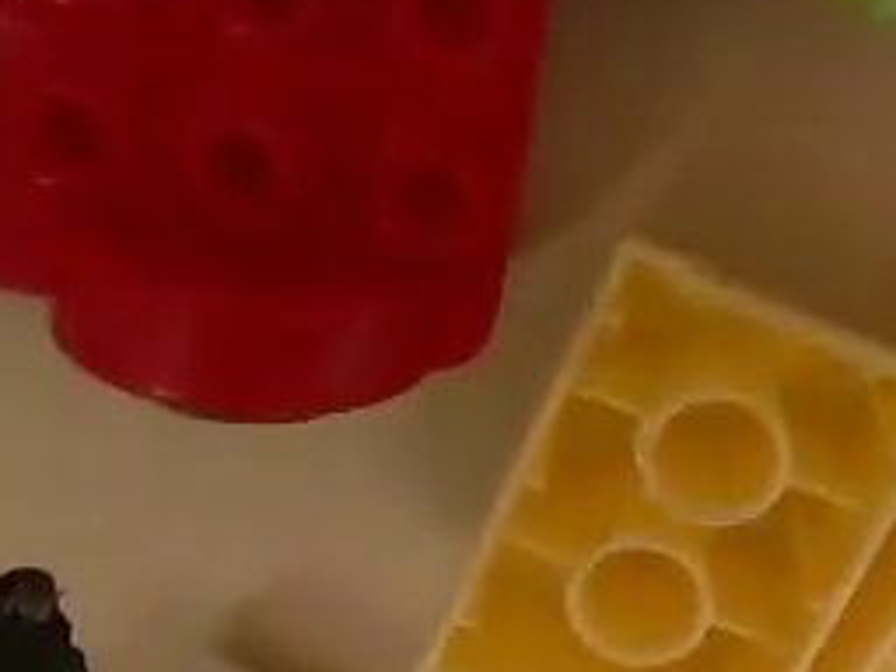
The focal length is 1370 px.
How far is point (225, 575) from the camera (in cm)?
15.7
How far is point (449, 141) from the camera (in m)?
0.116
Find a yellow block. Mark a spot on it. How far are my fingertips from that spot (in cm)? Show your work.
Where the fingertips would meet: pixel (513, 652), depth ≈ 9.5 cm
Yellow block: pixel (722, 460), depth ≈ 12.4 cm
Ahead = object depth - fingertip depth = 12.4 - 9.5 = 2.9 cm
Right of the fingertips ≈ 1.9 cm
Down from the fingertips ≈ -0.7 cm
Straight-line distance = sqrt(ahead^2 + right^2 + down^2) = sqrt(2.9^2 + 1.9^2 + (-0.7)^2) = 3.5 cm
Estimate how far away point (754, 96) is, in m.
0.136
